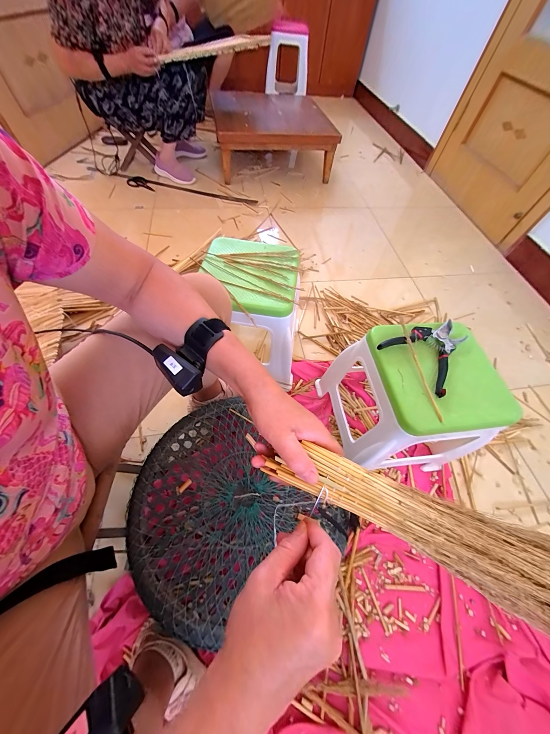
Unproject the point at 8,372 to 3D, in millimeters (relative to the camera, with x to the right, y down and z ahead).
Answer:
(-211, 5, 196)

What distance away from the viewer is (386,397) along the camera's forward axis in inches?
18.77

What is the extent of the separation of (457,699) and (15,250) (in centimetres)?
96.9

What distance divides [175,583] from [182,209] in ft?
5.089

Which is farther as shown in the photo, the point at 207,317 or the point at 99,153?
the point at 99,153

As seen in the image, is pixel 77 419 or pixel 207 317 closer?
pixel 207 317

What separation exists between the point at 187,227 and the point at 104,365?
1197 millimetres

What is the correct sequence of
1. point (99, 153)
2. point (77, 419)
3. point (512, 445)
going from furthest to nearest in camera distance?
point (99, 153)
point (512, 445)
point (77, 419)

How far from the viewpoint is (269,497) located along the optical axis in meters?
0.445

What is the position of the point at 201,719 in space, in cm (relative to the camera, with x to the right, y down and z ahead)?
(-4.5, 21.5, 15.2)

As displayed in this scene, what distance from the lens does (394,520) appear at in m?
0.214

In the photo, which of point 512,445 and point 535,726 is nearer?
point 535,726

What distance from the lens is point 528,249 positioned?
3.746 feet

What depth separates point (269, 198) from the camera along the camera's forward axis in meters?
1.519

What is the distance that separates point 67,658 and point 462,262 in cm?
169.2

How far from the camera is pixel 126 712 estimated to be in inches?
6.59

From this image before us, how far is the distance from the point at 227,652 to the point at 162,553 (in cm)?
27.5

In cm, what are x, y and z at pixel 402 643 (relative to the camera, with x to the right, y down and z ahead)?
(26.6, 57.6, 51.8)

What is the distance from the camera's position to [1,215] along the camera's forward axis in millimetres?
166

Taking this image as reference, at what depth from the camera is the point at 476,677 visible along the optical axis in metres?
0.502

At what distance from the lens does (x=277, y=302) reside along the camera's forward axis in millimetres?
559

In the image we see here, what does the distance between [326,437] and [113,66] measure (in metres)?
1.785

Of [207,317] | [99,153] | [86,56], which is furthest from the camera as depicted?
[99,153]
